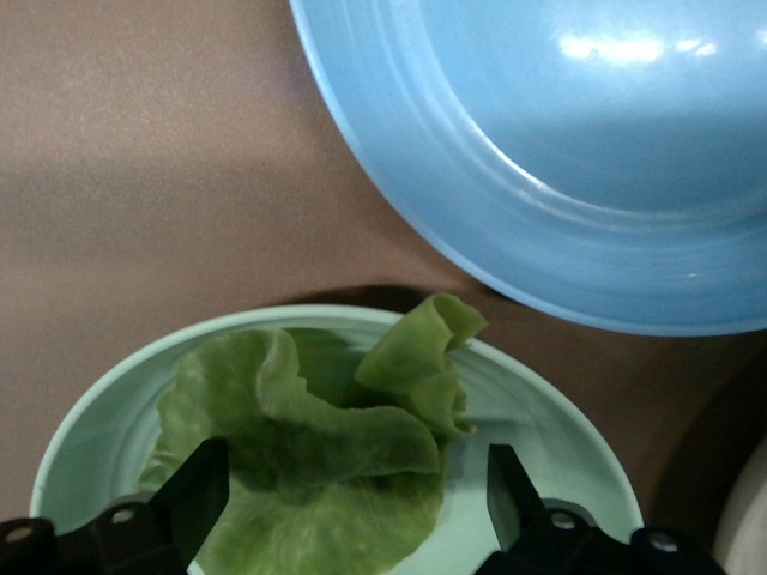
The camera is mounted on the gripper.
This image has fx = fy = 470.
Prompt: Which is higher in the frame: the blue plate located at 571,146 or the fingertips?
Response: The blue plate located at 571,146

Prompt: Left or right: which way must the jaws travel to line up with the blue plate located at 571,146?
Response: Right!

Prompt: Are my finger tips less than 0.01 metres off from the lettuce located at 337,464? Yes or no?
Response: no

